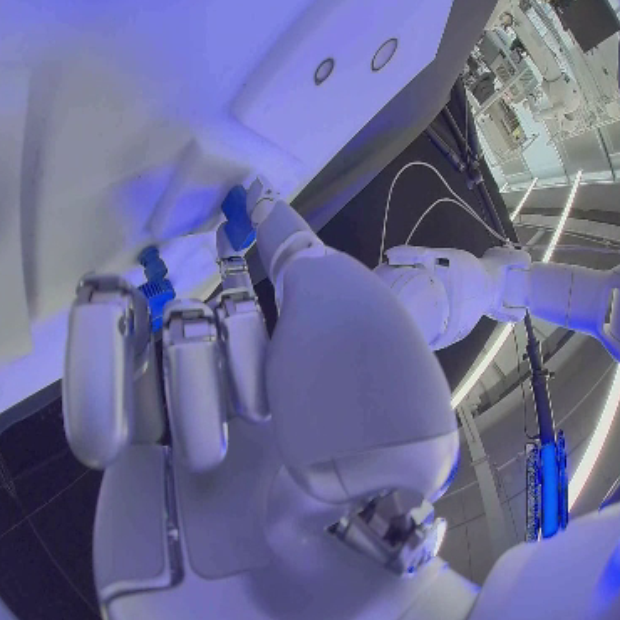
| pixel <94, 153>/pixel <228, 232> farther from lens | pixel <228, 232> |
| straight-line distance pixel <133, 270> to pixel <94, 153> | 8.6 cm |
| farther of pixel <133, 270> and pixel <218, 89> | pixel <133, 270> |
| pixel <290, 94> z distance from camera | 8.5 cm |
| pixel <138, 146> camera range | 5.7 cm |
| estimated depth of pixel <101, 178> | 5.2 cm |
